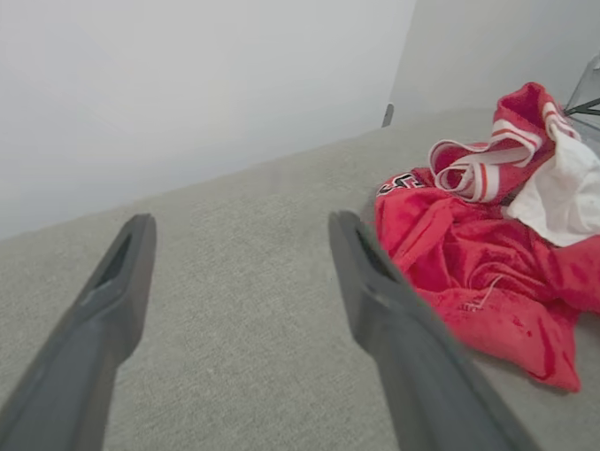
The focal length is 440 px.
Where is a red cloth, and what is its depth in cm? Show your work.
Pixel: (480, 170)
Opposite edges: (443, 189), (557, 110)
Span in the image = √((557 − 443)² + (189 − 110)²) = 139 px
Real span ≈ 10.3 cm
Distance = focal length × real span ÷ span in the image = 440 × 10.3 ÷ 139 = 32.6 cm
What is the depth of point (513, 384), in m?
0.266
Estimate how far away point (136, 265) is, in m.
0.089
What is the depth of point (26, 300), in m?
0.307
